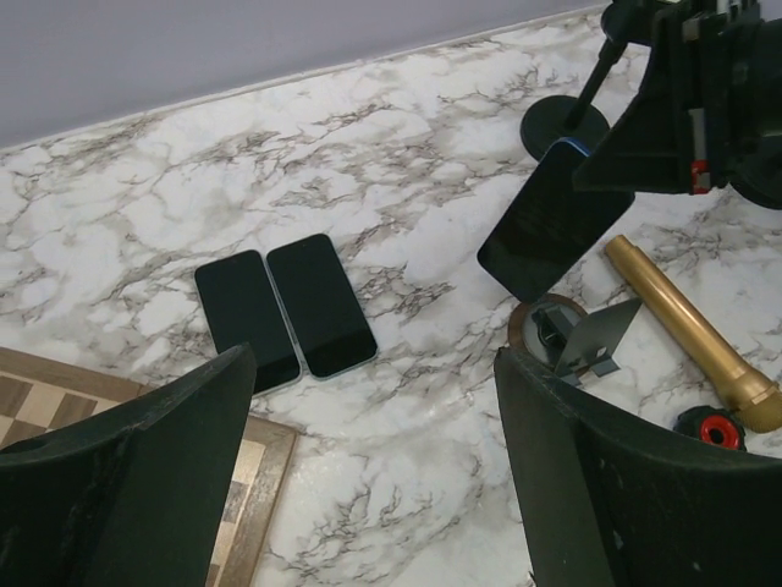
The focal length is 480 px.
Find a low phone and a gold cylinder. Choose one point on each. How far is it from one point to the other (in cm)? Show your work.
Low phone: pixel (240, 305), depth ~ 47.0 cm
Gold cylinder: pixel (742, 388), depth ~ 44.7 cm
Difference across the image ~ 48.7 cm
Depth difference = 47.0 - 44.7 = 2.3 cm
Distance = sqrt(difference across the image**2 + depth difference**2) = sqrt(48.7**2 + 2.3**2) = 48.8 cm
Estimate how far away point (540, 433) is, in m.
0.11
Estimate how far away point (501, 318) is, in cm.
49.7
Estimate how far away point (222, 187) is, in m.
0.53
